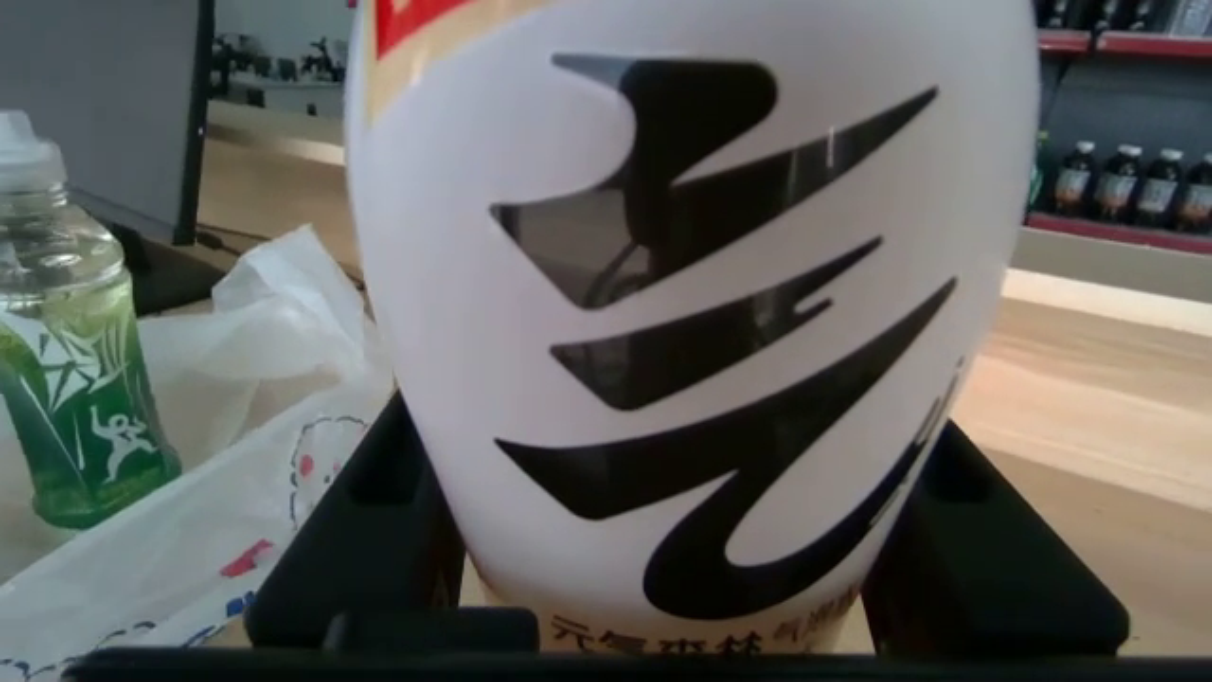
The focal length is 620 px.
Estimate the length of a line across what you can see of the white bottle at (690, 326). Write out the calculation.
Actual size ≈ 6.4 cm
Opposite edges: (381, 326), (987, 326)
Size in the image = 987 - 381 = 606 px
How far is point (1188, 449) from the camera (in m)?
0.432
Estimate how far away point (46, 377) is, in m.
0.302
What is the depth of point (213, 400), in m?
0.424
